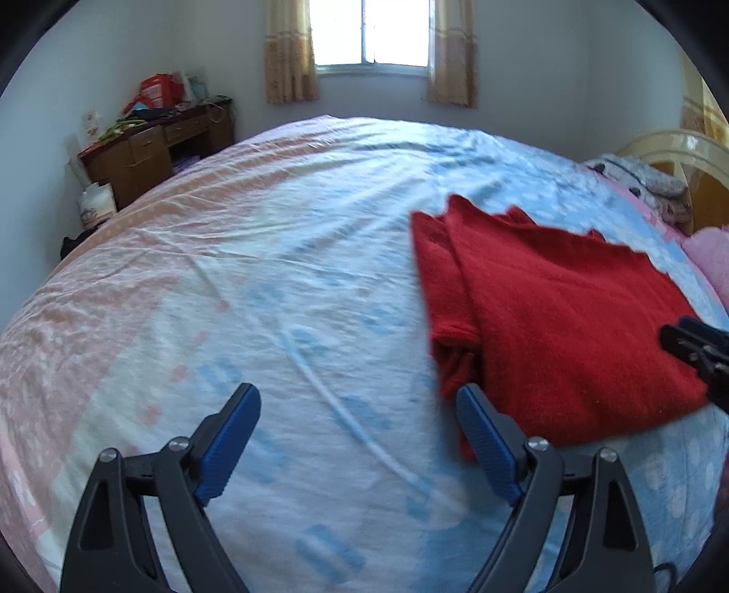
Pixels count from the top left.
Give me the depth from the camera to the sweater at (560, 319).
148 mm.

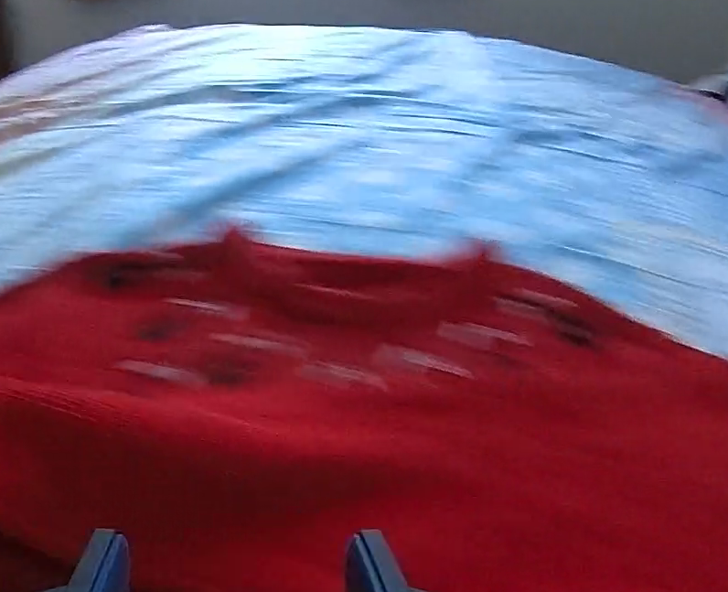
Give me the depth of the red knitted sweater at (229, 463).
177 mm.

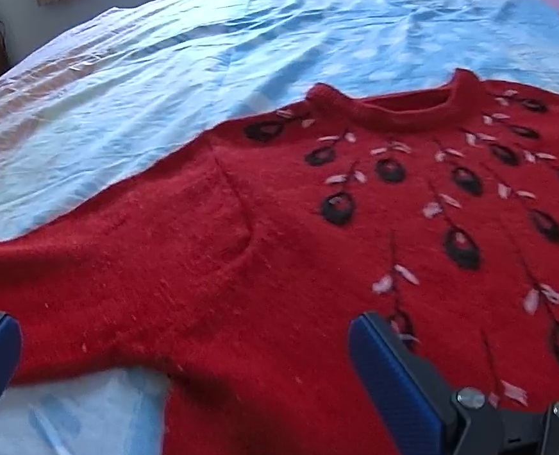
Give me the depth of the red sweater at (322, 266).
185 mm.

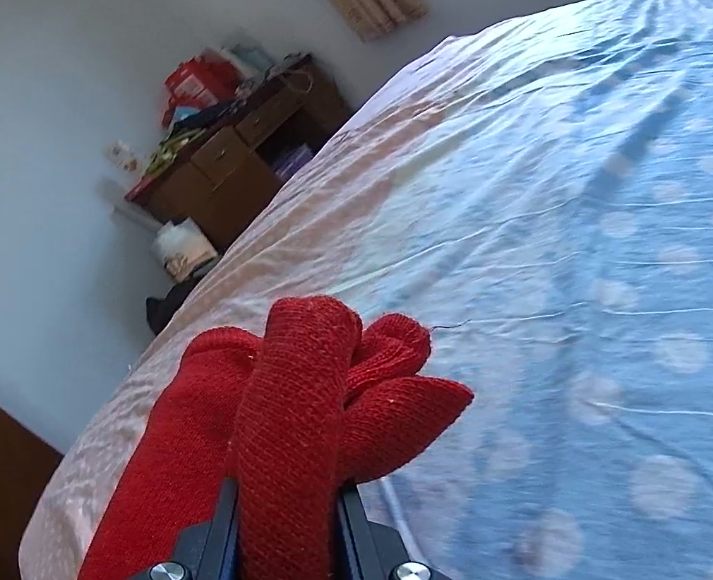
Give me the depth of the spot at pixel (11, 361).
1365 mm.

